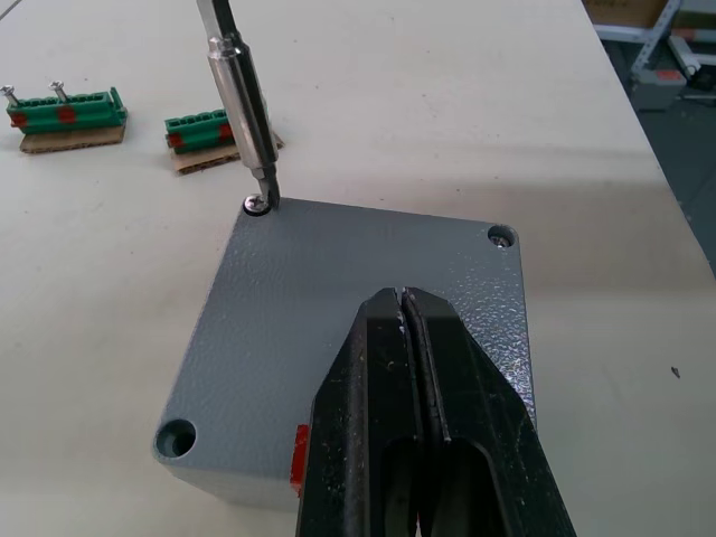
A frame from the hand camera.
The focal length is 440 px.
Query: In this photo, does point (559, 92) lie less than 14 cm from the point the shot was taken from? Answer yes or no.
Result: No
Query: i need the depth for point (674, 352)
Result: 16.4 cm
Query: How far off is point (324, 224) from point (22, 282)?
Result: 13.0 cm
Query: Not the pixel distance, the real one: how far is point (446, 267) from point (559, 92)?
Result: 21.0 cm
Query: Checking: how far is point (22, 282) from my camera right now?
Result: 16.4 cm
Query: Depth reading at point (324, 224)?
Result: 11.4 cm
